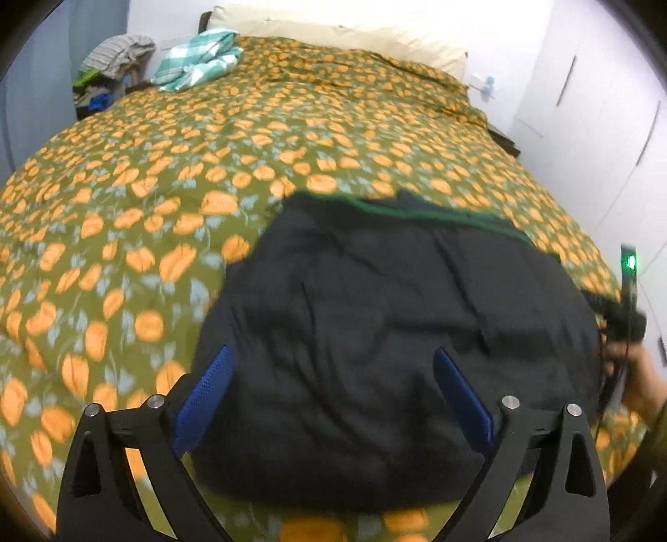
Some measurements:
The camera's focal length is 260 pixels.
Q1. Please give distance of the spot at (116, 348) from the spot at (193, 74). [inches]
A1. Approximately 48 in

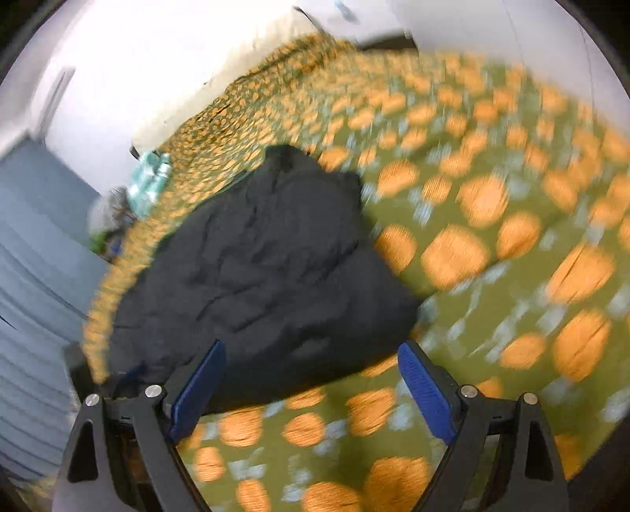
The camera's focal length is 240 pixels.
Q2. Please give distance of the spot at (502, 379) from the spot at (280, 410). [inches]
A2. Approximately 7 in

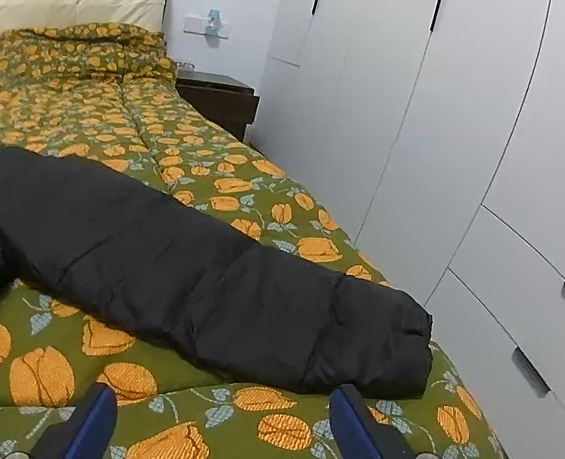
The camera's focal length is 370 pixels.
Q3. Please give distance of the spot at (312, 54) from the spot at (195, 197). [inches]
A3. Approximately 58 in

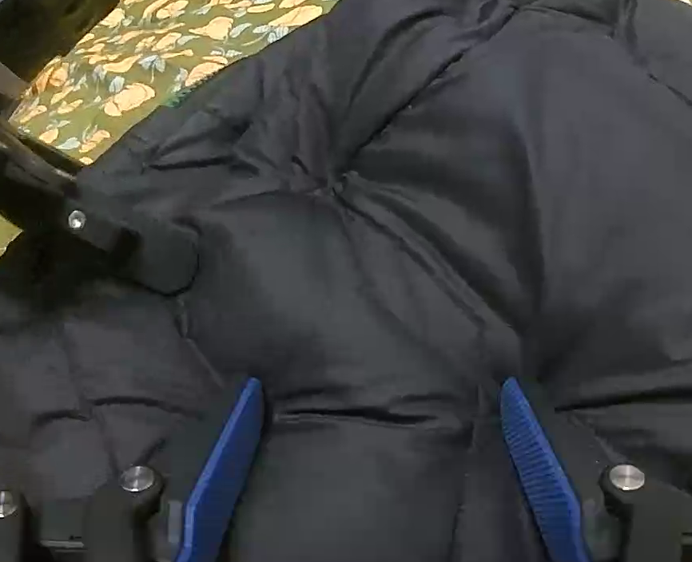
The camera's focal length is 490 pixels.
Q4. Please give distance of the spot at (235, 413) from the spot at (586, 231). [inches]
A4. Approximately 4 in

